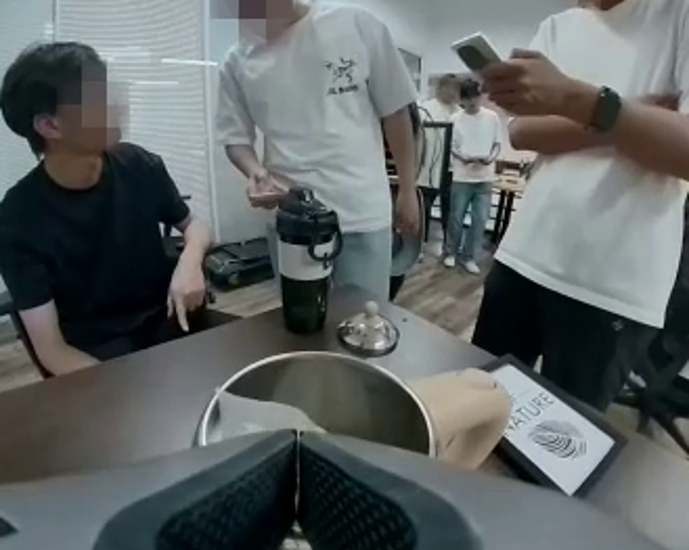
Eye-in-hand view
The distance from the camera to the pale tea bag at (248, 415) comes out to 134 millimetres.
Looking through the camera, pixel (193, 42) is about 1970 millimetres away.
In this image, the depth of pixel (57, 84) is roughly 357 millimetres.
The depth of pixel (223, 511) is 64 millimetres.
In camera coordinates, pixel (176, 130) has a depth of 2118 millimetres.
Between pixel (369, 141) and pixel (564, 103), the nearer to the camera turns out to be pixel (564, 103).
Straight-line distance, pixel (413, 36) to the pale tea bag at (248, 415): 4989 millimetres.
